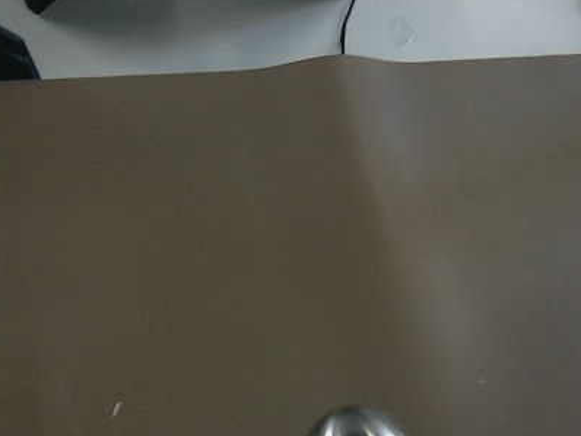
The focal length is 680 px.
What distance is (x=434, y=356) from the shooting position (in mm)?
341

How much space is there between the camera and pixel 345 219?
363mm

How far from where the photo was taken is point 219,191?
14.32 inches

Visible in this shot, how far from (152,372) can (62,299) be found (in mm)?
58

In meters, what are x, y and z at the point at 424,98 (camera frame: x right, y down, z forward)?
(0.078, -0.070, 0.393)

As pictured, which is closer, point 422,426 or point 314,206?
point 422,426

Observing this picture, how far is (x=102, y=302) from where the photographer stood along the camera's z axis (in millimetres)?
339

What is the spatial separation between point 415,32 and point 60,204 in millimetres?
294

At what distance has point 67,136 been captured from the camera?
14.52 inches

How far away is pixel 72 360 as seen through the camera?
1.077ft

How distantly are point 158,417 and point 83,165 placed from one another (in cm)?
13.7

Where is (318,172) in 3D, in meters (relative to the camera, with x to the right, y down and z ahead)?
(0.016, -0.025, 0.371)

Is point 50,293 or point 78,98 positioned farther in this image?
point 78,98

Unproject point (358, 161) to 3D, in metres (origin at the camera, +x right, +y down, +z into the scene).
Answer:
(0.038, -0.032, 0.376)

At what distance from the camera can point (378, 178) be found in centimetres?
37.3

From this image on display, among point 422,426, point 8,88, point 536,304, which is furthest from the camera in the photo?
point 8,88

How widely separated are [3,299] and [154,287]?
7.2 cm

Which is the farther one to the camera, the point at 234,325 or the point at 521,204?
the point at 521,204

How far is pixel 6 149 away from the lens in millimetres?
364

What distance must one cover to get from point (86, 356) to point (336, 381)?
0.398ft

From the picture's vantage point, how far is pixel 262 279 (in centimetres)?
34.9

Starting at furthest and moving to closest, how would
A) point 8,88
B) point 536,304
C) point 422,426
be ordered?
point 8,88 > point 536,304 > point 422,426

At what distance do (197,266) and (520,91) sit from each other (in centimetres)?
21.5
